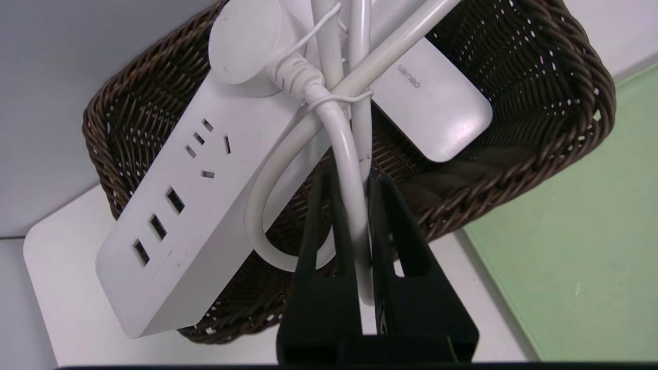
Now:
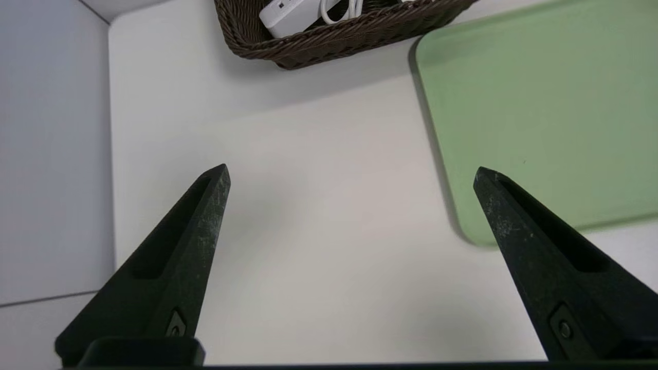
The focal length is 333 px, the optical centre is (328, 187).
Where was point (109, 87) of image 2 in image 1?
[47, 324]
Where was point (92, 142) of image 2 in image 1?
out of view
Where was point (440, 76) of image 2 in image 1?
[496, 224]
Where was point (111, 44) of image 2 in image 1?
[32, 262]
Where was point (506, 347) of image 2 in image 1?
out of view
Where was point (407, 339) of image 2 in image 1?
out of view
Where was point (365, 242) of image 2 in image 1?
out of view
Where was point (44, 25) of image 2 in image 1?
out of view
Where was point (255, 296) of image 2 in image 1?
out of view
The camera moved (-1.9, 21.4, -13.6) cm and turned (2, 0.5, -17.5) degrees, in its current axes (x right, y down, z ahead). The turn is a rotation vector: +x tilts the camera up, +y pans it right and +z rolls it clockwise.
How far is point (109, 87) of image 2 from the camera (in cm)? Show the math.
Same point in image 1: (47, 324)
Lens distortion: small
Corrected for the turn = (47, 324) rotated by (-2, -0.5, 17.5) degrees = (8, 245)
Parallax in y = 245 - 87 = 158 px
Pixels from centre = 245 - 187 = 58 px
Depth = (focal length * move down - pixels from centre * move ahead) / parallax = (333 * 21.4 - 58 * (-13.6)) / 158 = (7126.2 - (-788.8)) / 158 = 7915 / 158 = 50.1 cm
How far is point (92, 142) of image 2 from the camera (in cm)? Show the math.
Same point in image 1: out of view, so can't triangulate
Depth: about 44.4 cm
